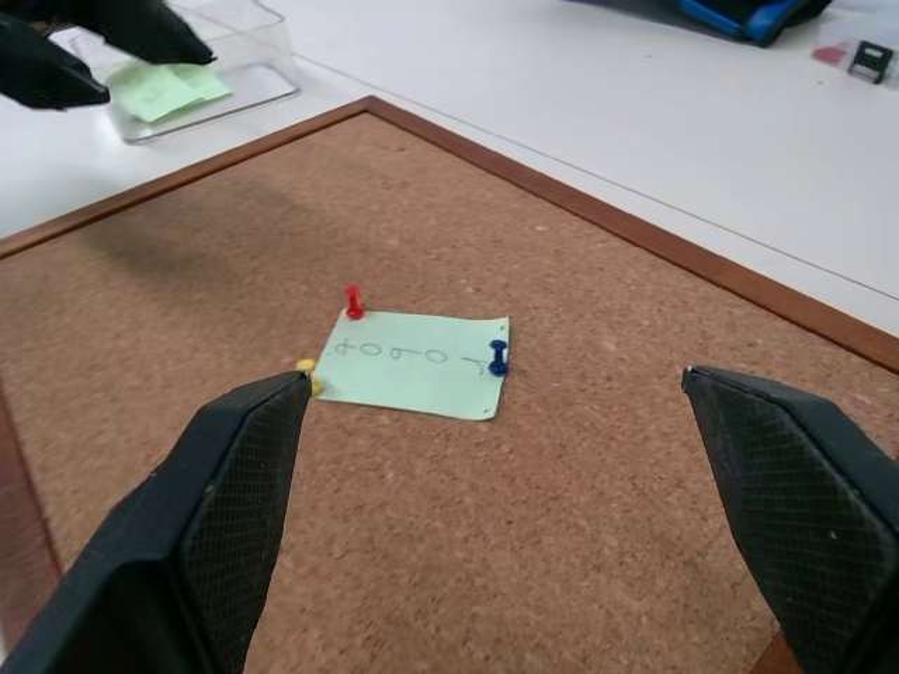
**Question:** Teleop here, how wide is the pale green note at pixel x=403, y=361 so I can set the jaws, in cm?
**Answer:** 6.9 cm

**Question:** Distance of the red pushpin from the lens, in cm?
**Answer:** 24.4 cm

